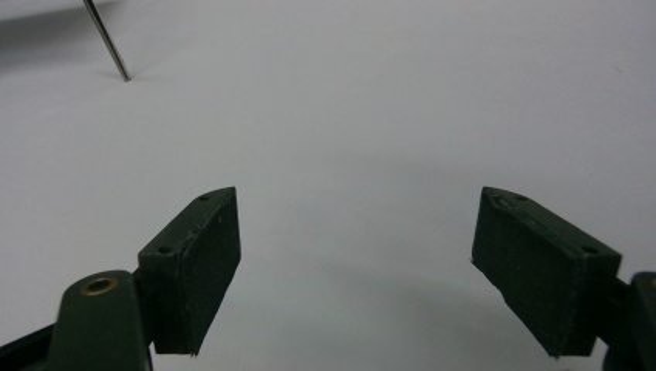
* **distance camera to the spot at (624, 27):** 0.219 m
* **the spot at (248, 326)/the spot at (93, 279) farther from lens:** The spot at (248, 326)
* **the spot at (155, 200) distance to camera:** 0.167 m
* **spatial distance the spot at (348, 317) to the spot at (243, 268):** 0.047 m
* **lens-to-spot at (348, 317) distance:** 0.119 m
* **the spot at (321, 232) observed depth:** 0.143 m
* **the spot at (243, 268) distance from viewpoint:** 0.136 m
